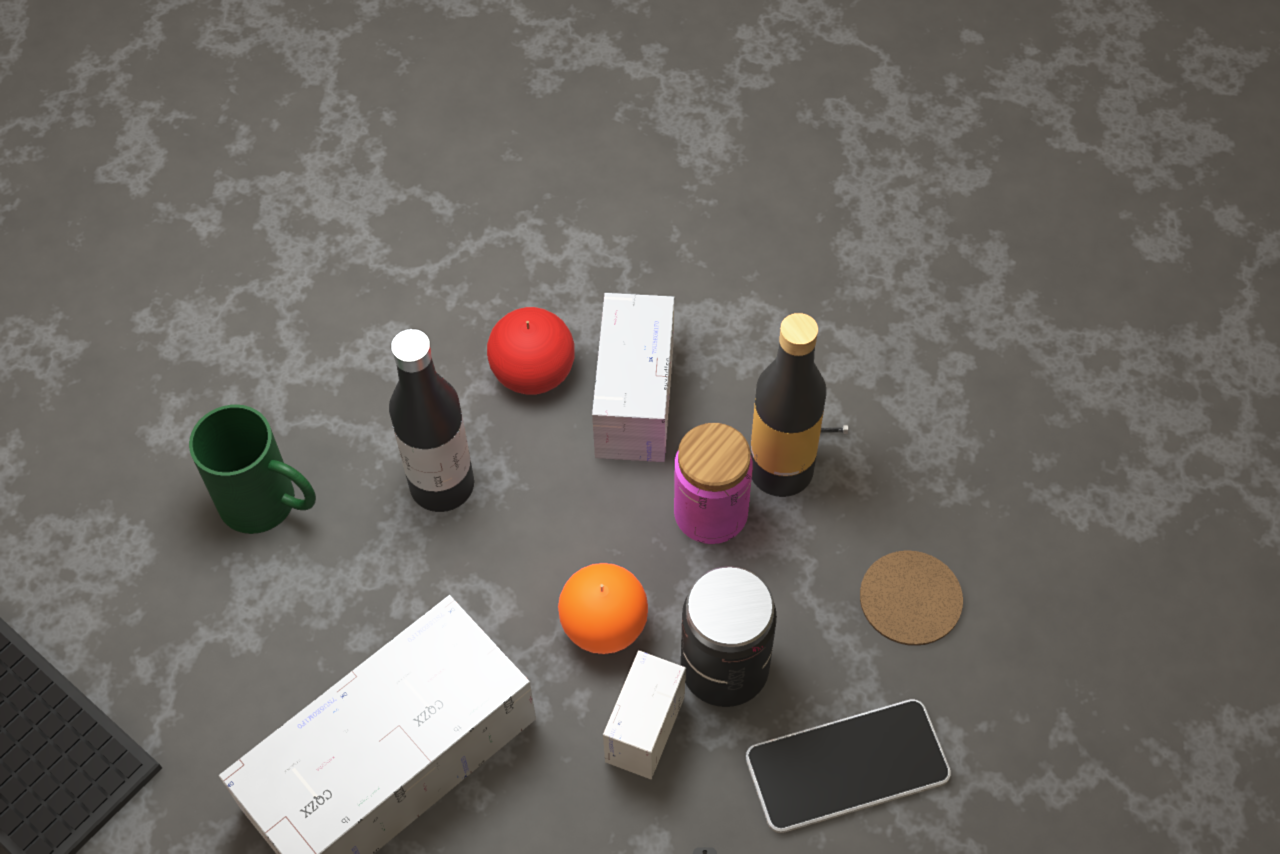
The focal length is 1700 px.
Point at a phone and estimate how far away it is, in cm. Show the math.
Location: (847, 765)
Endpoints: (757, 792), (937, 738)
Span in the image = sqrt((937 - 757)^2 + (792 - 738)^2) = 188 px
Real span ≈ 15.9 cm
Depth = focal length * real span / span in the image = 1700 * 15.9 / 188 = 143.8 cm
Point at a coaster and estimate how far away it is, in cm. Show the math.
Location: (911, 598)
Endpoints: (860, 598), (962, 598)
Span in the image = 962 - 860 = 102 px
Real span ≈ 9.0 cm
Depth = focal length * real span / span in the image = 1700 * 9.0 / 102 = 150.0 cm
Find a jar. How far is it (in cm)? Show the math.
Location: (727, 636)
Endpoints: (681, 634), (773, 638)
Span in the image = sqrt((773 - 681)^2 + (638 - 634)^2) = 92 px
Real span ≈ 7.4 cm
Depth = focal length * real span / span in the image = 1700 * 7.4 / 92 = 136.7 cm
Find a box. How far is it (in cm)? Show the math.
Location: (633, 377)
Endpoints: (626, 459), (639, 295)
Span in the image = sqrt((639 - 626)^2 + (459 - 295)^2) = 165 px
Real span ≈ 15.1 cm
Depth = focal length * real span / span in the image = 1700 * 15.1 / 165 = 155.6 cm
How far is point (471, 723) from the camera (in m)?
1.359
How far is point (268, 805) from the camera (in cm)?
132.6
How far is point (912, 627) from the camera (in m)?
1.486
